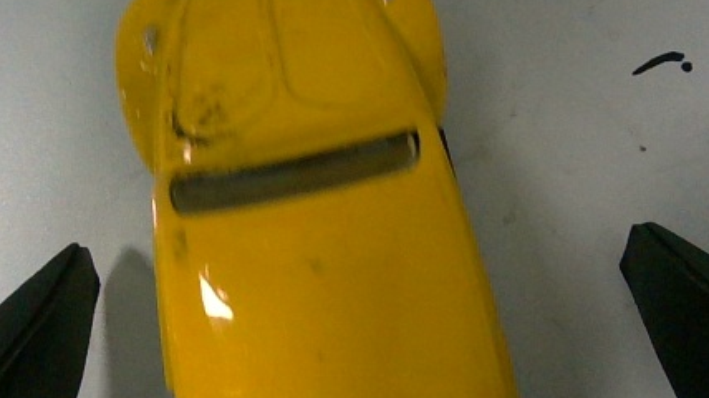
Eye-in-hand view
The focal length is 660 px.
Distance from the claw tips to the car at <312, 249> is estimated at 0.02 m.
